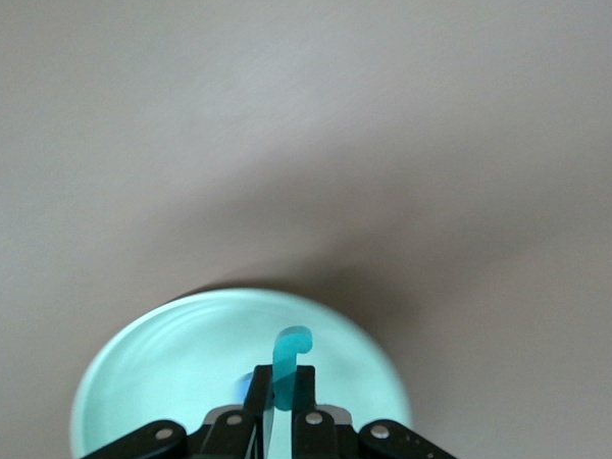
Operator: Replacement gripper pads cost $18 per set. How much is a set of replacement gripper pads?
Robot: $18 per set
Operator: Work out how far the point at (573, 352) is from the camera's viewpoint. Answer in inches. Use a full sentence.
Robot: The range from the camera to the point at (573, 352) is 10.1 in.
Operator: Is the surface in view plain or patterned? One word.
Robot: Plain
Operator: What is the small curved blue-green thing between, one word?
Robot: Jaws
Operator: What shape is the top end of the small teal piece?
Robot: Curved like a hook
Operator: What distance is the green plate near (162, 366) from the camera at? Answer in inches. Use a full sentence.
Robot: The distance from the camera to the green plate near (162, 366) is 9.5 in.
